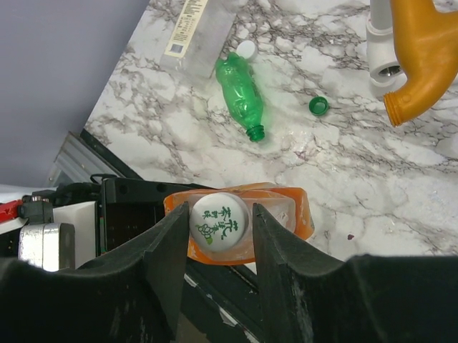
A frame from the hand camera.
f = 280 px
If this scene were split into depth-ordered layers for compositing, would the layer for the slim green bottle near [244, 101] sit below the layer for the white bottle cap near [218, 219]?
yes

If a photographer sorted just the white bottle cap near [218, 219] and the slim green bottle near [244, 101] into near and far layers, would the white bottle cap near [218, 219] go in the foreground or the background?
the foreground

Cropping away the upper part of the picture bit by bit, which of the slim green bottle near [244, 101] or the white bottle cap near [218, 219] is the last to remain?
the white bottle cap

